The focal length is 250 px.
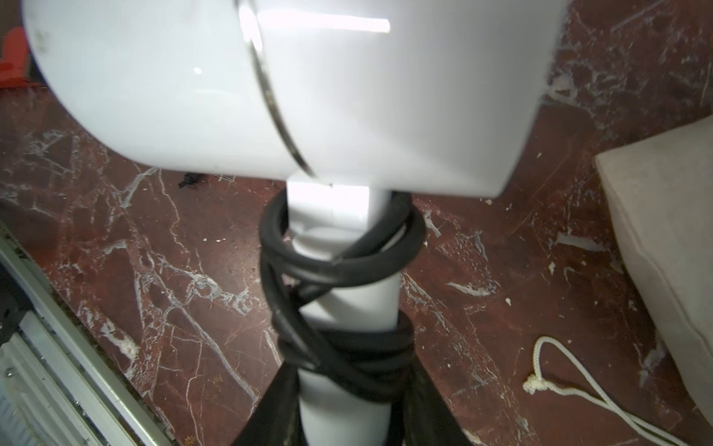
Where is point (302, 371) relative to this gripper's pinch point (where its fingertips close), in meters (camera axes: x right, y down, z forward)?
(-0.013, -0.012, -0.028)

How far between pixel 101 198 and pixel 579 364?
1.558 feet

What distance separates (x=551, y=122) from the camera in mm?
200

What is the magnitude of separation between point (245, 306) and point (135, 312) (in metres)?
0.128

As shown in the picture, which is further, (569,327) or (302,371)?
(569,327)

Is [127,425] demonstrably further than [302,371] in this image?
Yes

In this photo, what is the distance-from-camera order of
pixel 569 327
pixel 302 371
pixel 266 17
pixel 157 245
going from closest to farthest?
pixel 266 17
pixel 302 371
pixel 569 327
pixel 157 245

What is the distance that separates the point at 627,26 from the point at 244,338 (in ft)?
1.321

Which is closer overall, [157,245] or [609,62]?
[609,62]

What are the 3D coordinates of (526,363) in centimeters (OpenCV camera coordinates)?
(13.8, 10.5, 19.5)

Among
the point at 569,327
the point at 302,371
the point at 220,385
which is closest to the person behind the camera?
the point at 302,371

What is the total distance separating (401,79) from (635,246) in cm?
17.5

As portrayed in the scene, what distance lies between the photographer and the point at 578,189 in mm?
194

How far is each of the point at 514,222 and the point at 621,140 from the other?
0.096 meters

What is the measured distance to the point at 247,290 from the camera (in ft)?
0.792

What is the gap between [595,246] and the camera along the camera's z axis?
0.190 metres

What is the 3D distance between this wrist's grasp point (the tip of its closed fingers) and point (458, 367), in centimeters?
15.3

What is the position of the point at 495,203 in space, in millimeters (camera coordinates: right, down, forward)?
(119, -12, 205)

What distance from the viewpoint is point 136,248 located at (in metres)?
0.268

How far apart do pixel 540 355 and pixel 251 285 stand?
0.249m

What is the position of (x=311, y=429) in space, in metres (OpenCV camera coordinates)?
(-0.011, 0.054, 0.069)

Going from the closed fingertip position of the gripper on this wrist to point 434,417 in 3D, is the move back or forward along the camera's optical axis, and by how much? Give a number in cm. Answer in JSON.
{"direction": "back", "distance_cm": 4.0}

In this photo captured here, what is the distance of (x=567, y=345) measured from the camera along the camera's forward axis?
0.625 feet

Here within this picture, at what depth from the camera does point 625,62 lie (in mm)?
192

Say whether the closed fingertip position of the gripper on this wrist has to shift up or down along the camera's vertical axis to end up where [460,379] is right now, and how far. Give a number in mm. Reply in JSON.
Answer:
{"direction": "down", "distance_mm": 70}

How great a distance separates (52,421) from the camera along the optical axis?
27.0cm

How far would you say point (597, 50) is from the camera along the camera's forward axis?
19.6cm
